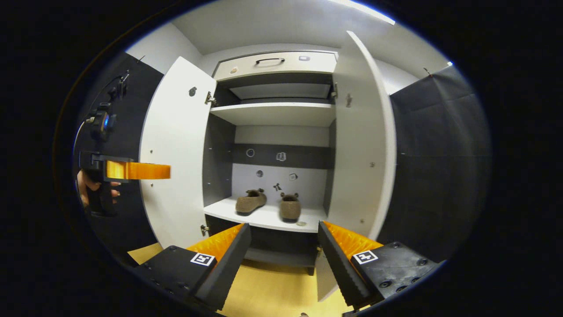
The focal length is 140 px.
What depth would a depth sensor at the camera report for the point at (286, 239)? Answer in centimetres. A rough figure will do.
Answer: about 61cm
Can you estimate how far the point at (267, 220) is from the point at (357, 181)? Answer in centimetres. A rough figure will do.
Answer: about 37cm
which one is more distant the point at (265, 240) or the point at (267, 220)
Answer: the point at (265, 240)
From the viewpoint of this shot, is the point at (344, 192) under 65cm away? Answer yes or no.
Answer: yes
Report the depth value at the point at (205, 168). Answer in centimetres. A rough figure will do.
Answer: about 51cm
I need to know: is the point at (207, 211) over 80cm from the camera? Answer yes or no.
Answer: no
At what distance from the camera does the point at (357, 181) appear? Answer in centimetres. A rough figure will do.
Answer: about 22cm
